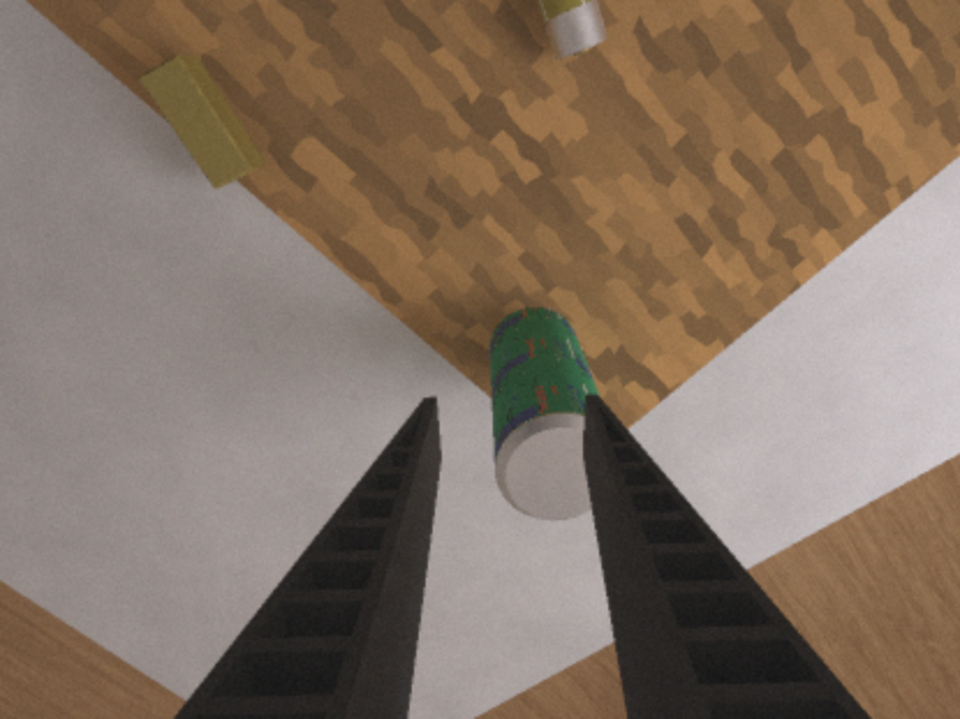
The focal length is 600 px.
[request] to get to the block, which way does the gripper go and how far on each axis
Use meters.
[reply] left: 0.142; up: 0.056; forward: 0.185
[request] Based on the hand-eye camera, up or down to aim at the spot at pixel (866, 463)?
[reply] down
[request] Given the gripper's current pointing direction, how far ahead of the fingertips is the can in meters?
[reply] 0.086
